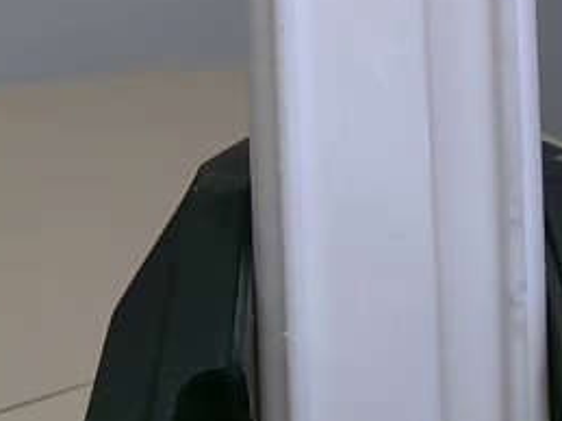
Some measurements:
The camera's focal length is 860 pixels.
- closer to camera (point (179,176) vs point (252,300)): Point (252,300)
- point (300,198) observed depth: 0.083 m
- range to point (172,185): 0.696 m
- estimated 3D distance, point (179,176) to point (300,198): 0.636 m
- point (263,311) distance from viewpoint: 0.086 m
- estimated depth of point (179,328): 0.082 m
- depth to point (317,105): 0.083 m
